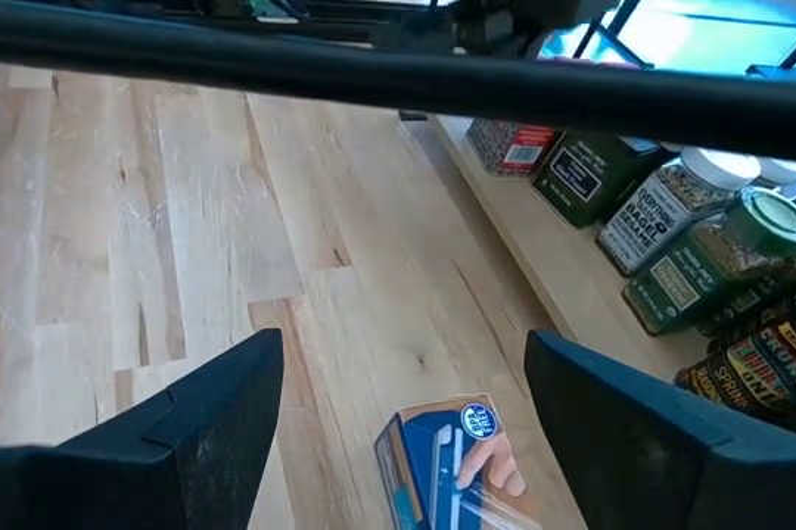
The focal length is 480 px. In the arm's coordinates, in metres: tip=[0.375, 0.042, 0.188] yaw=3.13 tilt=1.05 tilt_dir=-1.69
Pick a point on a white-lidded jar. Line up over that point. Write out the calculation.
White-lidded jar: at (689, 189)
Where the gripper would land: (311, 525)
Gap right in the image ≈ 0.224 m
Gap up in the image ≈ 0.185 m
Image right, in the arm's axes = (cos(yaw), sin(yaw)) = (cos(3.13), sin(3.13)) = (-1.000, 0.012)
Image up, in the arm's axes = (-sin(yaw), cos(yaw)) = (-0.012, -1.000)
Move = gap right × image right + gap up × image up = 0.224 × (-1.000, 0.012) + 0.185 × (-0.012, -1.000) = (-0.226, -0.182) m
Goal = tip + move = (0.375, 0.042) + (-0.226, -0.182) = (0.149, -0.140) m
Length of the move = √((-0.226)² + (-0.182)²) = 0.290 m
Already lined up (within 0.02 m)? 0.290 ≥ 0.02, so no
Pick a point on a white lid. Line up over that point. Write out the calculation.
White lid: at (728, 170)
Where the gripper would land: (311, 525)
Gap right in the image ≈ 0.231 m
Gap up in the image ≈ 0.179 m
Image right, in the arm's axes = (cos(yaw), sin(yaw)) = (cos(3.13), sin(3.13)) = (-1.000, 0.012)
Image up, in the arm's axes = (-sin(yaw), cos(yaw)) = (-0.012, -1.000)
Move = gap right × image right + gap up × image up = 0.231 × (-1.000, 0.012) + 0.179 × (-0.012, -1.000) = (-0.233, -0.176) m
Goal = tip + move = (0.375, 0.042) + (-0.233, -0.176) = (0.142, -0.134) m
Length of the move = √((-0.233)² + (-0.176)²) = 0.292 m
Already lined up (within 0.02 m)? 0.292 ≥ 0.02, so no
